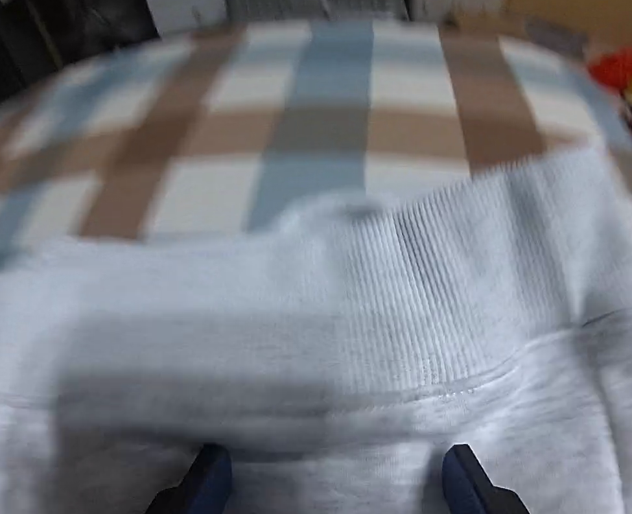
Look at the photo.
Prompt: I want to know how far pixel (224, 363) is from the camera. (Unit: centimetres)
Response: 13.8 cm

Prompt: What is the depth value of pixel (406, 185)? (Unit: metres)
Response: 0.230 m

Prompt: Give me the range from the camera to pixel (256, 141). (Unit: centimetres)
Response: 26.2 cm

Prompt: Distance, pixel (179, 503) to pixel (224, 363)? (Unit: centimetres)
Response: 6.3 cm

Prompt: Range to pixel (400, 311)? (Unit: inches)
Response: 5.6 in

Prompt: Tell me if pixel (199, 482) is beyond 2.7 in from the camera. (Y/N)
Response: Y

